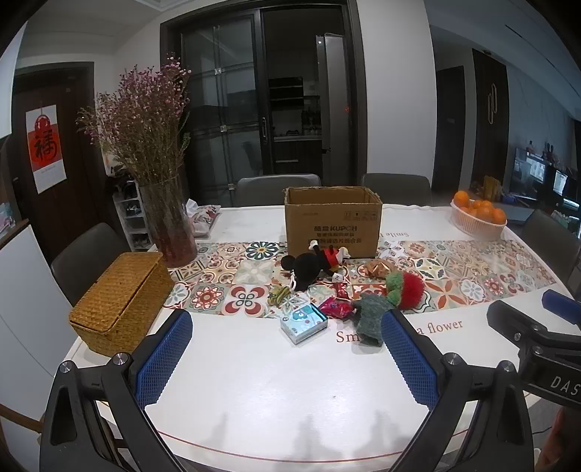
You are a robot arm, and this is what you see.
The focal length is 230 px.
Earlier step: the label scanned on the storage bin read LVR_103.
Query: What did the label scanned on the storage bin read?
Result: LVR_103
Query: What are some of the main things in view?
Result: Table, cardboard box, vase, wicker box, oranges, chairs
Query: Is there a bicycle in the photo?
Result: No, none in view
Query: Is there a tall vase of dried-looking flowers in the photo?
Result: Yes, a tall vase of pinkish flowers stands on the left.
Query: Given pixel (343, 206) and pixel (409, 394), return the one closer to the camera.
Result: pixel (409, 394)
